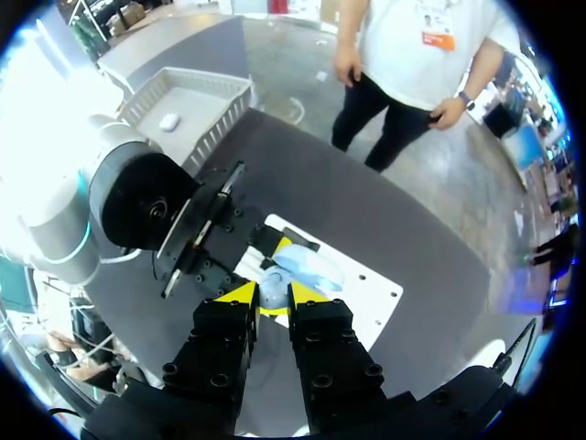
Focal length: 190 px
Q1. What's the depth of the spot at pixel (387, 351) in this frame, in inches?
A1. Approximately 10.8 in.

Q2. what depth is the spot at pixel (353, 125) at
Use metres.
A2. 0.744 m.

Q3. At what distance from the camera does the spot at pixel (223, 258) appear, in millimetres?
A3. Its depth is about 326 mm.

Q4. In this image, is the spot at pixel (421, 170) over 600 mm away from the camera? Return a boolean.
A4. true

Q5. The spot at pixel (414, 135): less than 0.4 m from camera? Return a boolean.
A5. false

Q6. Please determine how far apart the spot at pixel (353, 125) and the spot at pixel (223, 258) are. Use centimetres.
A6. Around 75.3 cm.

